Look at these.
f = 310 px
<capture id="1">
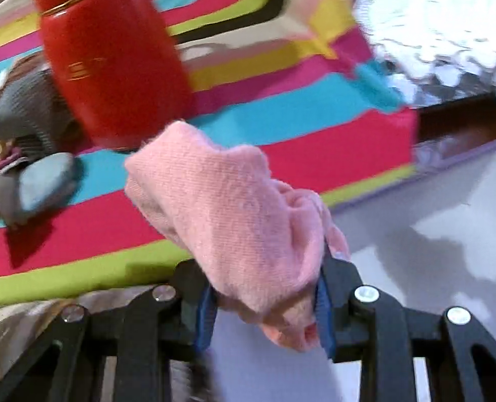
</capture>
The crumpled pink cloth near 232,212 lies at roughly 0.087 metres from the camera.
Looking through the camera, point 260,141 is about 0.289 metres away.
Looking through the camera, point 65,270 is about 0.259 metres away.
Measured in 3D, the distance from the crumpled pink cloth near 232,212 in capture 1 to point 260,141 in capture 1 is 0.211 metres.
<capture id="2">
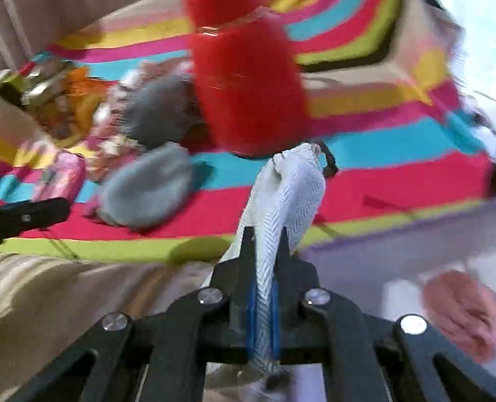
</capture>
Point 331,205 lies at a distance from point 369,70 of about 0.281 metres.
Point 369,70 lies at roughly 0.453 metres from the camera.
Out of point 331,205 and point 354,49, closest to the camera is point 331,205.
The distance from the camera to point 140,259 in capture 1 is 0.254 metres.
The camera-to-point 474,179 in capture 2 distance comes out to 0.271 metres.
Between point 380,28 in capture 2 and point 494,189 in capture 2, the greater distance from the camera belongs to point 380,28 in capture 2.
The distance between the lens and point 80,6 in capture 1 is 0.186 metres.
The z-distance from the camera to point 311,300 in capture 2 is 0.082 metres.
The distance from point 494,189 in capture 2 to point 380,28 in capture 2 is 0.336 metres.
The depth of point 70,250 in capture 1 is 0.269 metres.
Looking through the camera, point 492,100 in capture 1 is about 0.912 metres away.
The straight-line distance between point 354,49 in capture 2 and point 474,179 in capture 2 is 0.347 metres.
